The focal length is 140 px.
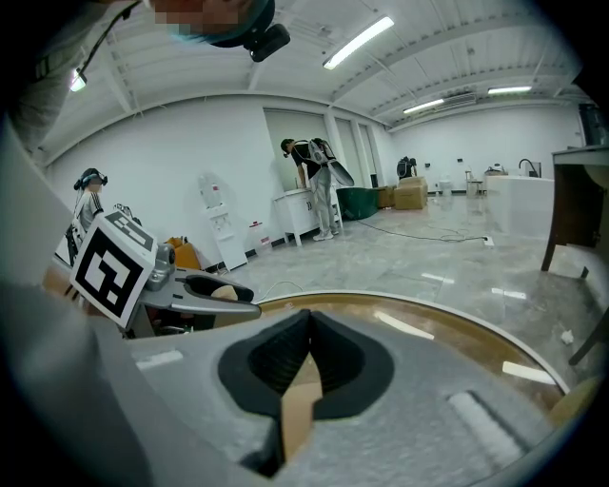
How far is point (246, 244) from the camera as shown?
221.3 cm

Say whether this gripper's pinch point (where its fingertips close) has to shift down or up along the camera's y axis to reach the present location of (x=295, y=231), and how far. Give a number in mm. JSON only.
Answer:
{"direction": "up", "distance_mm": 174}

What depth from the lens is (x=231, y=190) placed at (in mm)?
1988

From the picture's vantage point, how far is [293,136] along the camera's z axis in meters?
2.56

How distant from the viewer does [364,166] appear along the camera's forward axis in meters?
3.75

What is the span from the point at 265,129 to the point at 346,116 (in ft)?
8.34

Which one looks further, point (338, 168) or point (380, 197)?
point (380, 197)

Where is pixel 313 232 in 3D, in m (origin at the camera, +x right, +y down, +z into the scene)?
(0.086, -0.136, 2.722)

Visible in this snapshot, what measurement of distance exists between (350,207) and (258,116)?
8.216 ft

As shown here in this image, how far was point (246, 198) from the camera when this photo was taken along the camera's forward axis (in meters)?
2.13

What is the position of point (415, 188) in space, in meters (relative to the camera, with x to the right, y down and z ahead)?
(2.218, -1.064, 2.517)

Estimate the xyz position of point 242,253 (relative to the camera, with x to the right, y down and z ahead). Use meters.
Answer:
(-0.954, 0.197, 1.939)

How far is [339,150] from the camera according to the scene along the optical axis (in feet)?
10.19

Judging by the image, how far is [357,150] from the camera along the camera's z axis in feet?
12.05

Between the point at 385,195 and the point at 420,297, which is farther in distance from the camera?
the point at 385,195

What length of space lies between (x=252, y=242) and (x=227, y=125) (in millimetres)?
1975

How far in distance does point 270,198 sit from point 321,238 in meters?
1.08

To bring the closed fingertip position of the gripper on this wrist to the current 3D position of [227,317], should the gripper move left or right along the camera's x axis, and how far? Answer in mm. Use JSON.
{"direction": "left", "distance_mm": 74}

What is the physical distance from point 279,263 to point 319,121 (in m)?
3.39

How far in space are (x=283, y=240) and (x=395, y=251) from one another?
183.4 centimetres

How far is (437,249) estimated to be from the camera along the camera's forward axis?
1.06 metres

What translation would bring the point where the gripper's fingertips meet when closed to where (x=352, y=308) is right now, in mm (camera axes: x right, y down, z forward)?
(87, 74, 138)

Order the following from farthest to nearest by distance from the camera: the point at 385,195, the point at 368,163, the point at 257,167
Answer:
the point at 368,163 → the point at 385,195 → the point at 257,167

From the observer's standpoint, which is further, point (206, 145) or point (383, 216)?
point (383, 216)

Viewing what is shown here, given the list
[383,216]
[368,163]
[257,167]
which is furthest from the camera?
[368,163]

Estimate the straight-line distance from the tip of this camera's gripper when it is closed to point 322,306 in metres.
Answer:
0.19

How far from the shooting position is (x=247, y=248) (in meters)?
2.23
